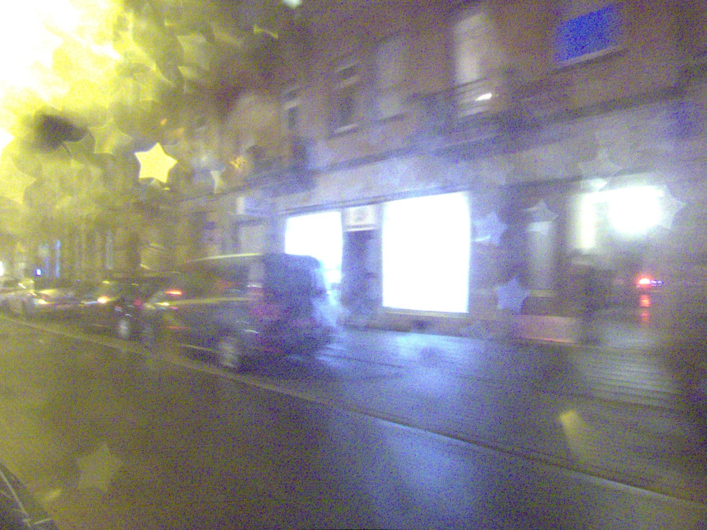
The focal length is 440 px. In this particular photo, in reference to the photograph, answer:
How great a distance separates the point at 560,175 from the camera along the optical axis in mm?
7998

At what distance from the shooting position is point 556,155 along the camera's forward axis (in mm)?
8061

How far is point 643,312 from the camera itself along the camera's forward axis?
14.8 m

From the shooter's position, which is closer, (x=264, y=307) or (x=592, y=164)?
(x=264, y=307)

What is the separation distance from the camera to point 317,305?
23.0 feet

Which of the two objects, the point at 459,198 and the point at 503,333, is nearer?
the point at 503,333

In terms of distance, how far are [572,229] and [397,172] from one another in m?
4.07

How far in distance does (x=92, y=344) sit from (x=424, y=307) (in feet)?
25.2

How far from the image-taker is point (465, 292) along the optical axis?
9.23m

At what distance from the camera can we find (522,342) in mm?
8597

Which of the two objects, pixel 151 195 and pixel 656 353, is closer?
pixel 656 353

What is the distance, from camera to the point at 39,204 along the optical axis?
31257mm

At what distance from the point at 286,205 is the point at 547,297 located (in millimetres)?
7760

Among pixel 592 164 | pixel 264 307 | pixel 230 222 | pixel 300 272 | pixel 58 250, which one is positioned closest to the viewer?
pixel 264 307

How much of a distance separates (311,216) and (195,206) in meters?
6.14

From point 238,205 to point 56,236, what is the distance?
2204 centimetres

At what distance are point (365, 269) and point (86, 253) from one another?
786 inches

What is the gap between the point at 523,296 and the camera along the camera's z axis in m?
8.74

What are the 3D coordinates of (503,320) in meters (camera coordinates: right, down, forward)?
(2.95, 1.07, 8.66)

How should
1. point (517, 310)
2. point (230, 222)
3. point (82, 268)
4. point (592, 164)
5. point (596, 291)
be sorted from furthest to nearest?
1. point (82, 268)
2. point (230, 222)
3. point (517, 310)
4. point (596, 291)
5. point (592, 164)

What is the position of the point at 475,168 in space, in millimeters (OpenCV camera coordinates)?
(2528, -1939, 9065)

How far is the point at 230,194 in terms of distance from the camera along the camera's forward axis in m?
15.2

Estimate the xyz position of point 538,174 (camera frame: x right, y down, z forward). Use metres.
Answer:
(3.50, -1.66, 8.29)
